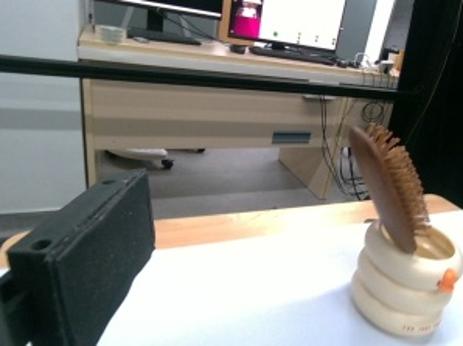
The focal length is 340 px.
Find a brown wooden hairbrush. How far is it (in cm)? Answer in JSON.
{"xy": [389, 174], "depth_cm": 28.8}
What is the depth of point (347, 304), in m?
0.390
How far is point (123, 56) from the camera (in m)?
1.201
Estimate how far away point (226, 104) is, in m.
1.495
